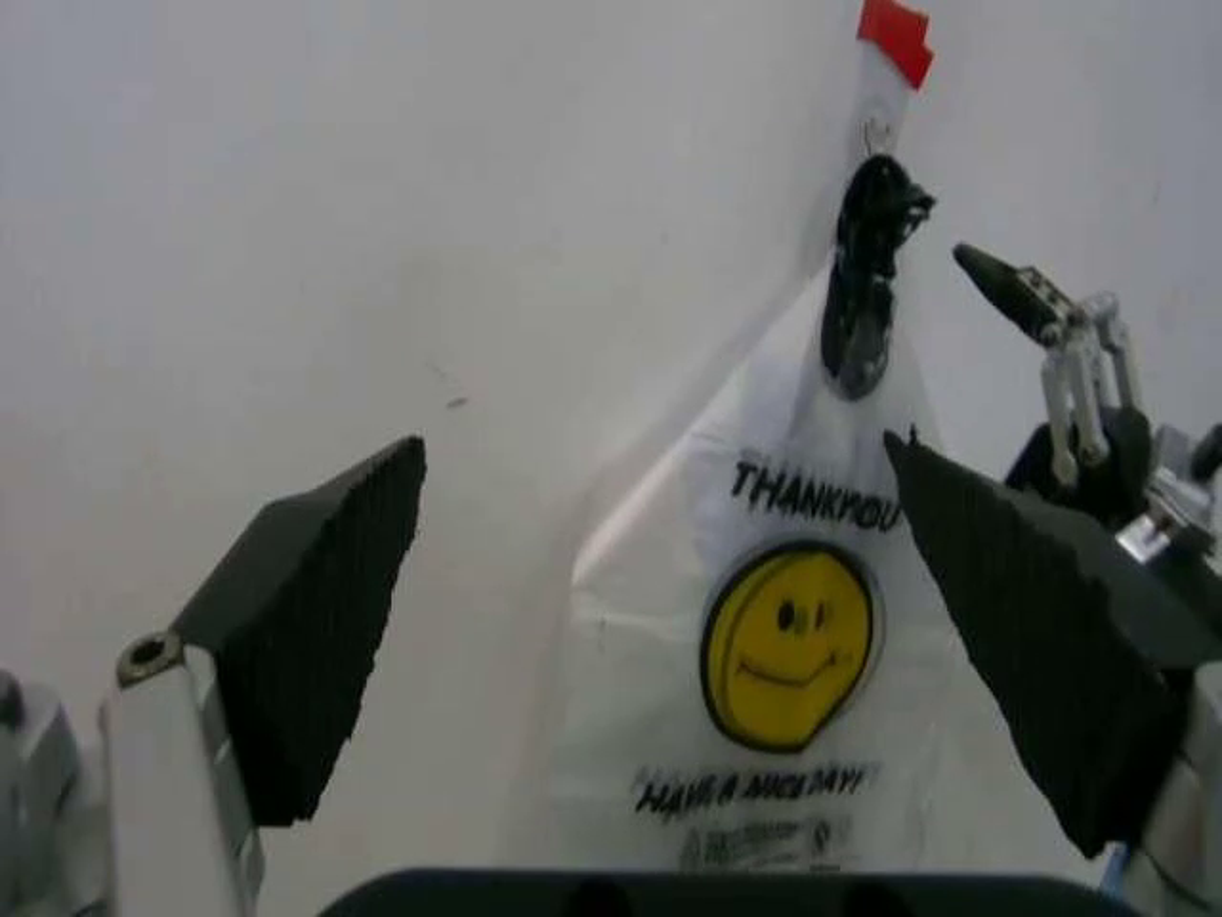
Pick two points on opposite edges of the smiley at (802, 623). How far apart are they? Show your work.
Physical size ~ 13.5 cm
Opposite edges: (713, 719), (858, 564)
Size in pixels = sqrt((858 - 713)**2 + (719 - 564)**2) = 212 px
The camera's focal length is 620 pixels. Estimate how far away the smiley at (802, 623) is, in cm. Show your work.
Distance from the camera = focal length * physical size / size in pixels = 620 * 13.5 / 212 = 39.5 cm
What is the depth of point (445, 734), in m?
0.419
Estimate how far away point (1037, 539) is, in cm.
8.9
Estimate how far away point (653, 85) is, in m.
0.368
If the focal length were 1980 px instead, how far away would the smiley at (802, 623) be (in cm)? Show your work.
Distance from the camera = focal length * physical size / size in pixels = 1980 * 13.5 / 212 = 126.1 cm
